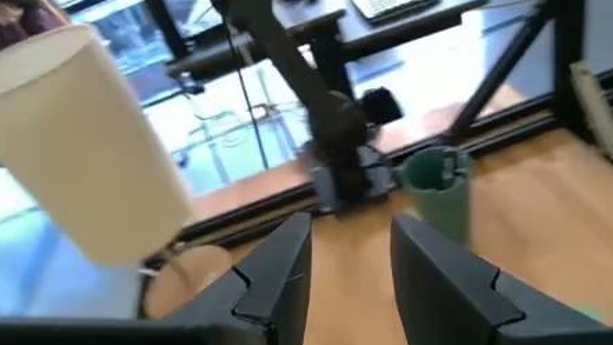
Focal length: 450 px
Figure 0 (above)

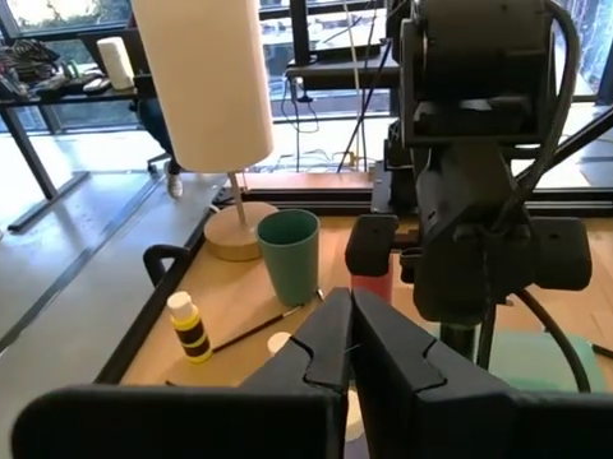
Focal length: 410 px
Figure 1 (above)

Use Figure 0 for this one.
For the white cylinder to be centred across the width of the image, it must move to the right.
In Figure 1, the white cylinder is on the left.
